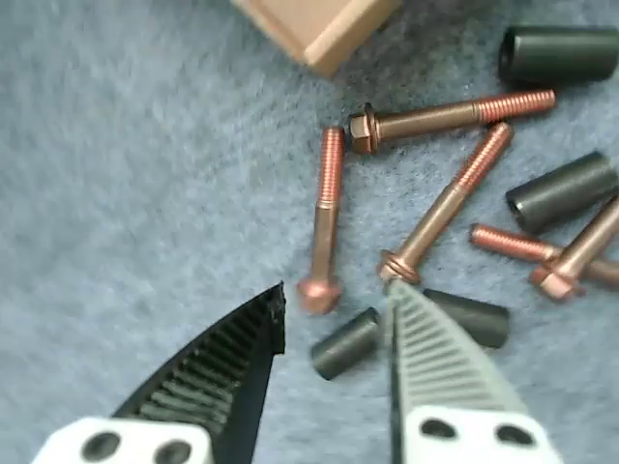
In the actual world, the point at (361, 209) is how far from the short sleeve at (346, 342)?
A: 0.020 meters
B: 0.057 meters
C: 0.034 meters
-> B
From this vantage point, how far off is the short sleeve at (346, 342)?
A: 0.129 meters
B: 0.265 meters
C: 0.185 meters
D: 0.378 meters
-> C
the depth at the point at (403, 137)?
A: 0.088 meters
B: 0.024 meters
C: 0.046 meters
D: 0.168 meters
-> D
Camera-to-point at (56, 136) range?
A: 2.006 meters
B: 0.421 meters
C: 0.193 meters
D: 0.919 meters
-> C
Distance from camera to the point at (189, 329) minus distance to the point at (68, 26): what is it?
A: 0.016 meters
B: 0.030 meters
-> B
How far does the point at (358, 232) lie from the point of view of this shot?
A: 0.186 meters
B: 0.044 meters
C: 0.090 meters
-> A
Please verify whether the lens is less than 0.1 meters from the point at (526, 233).
A: No
B: Yes
-> A
